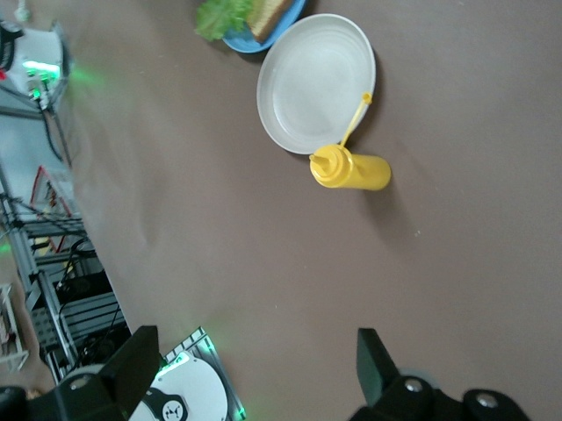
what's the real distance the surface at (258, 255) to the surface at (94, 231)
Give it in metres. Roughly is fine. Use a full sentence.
The distance from the surface at (258, 255) to the surface at (94, 231) is 0.60 m.
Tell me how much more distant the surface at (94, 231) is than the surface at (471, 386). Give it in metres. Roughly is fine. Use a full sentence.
Along the viewing axis, the surface at (94, 231) lies beyond the surface at (471, 386) by 0.54 m.
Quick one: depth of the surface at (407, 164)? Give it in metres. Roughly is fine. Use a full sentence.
Along the camera's viewing axis, the surface at (407, 164) is 0.44 m out.
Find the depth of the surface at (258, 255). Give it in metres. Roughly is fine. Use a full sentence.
In this image, the depth of the surface at (258, 255) is roughly 0.60 m.
